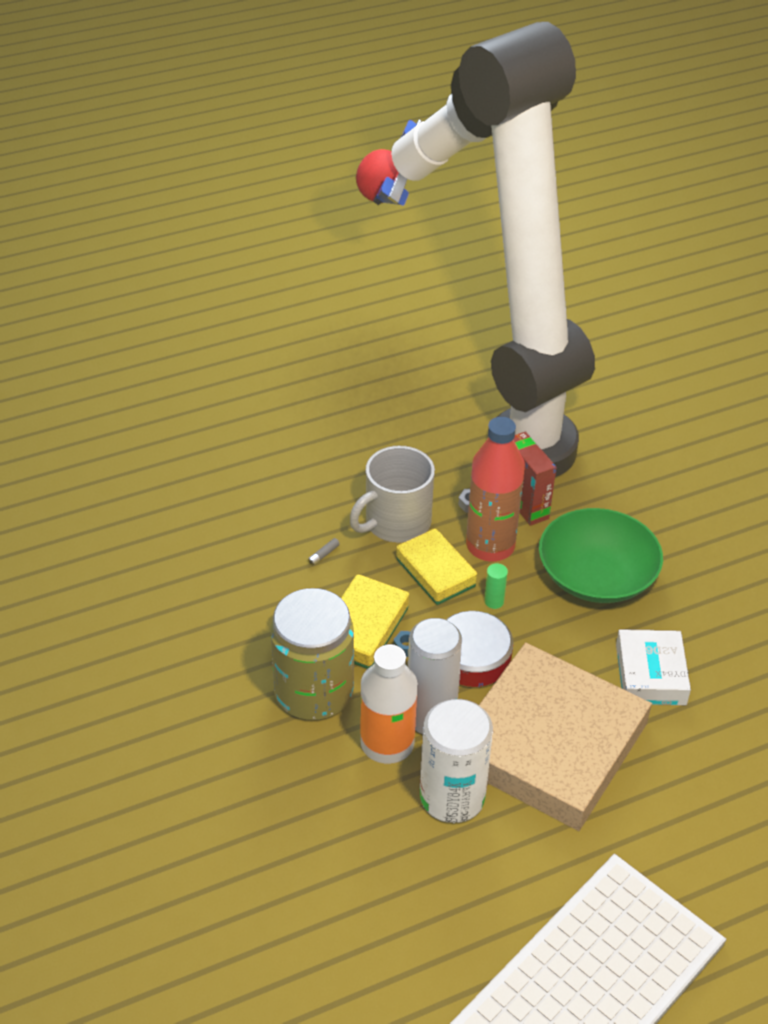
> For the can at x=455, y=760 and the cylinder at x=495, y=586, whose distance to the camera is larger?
cylinder
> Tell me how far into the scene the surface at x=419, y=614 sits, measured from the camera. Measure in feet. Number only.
5.4
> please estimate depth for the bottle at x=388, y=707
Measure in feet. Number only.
4.7
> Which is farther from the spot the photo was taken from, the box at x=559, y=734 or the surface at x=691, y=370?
surface at x=691, y=370
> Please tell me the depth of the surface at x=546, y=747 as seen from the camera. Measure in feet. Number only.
4.8
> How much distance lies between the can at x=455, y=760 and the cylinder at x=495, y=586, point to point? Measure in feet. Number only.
1.0
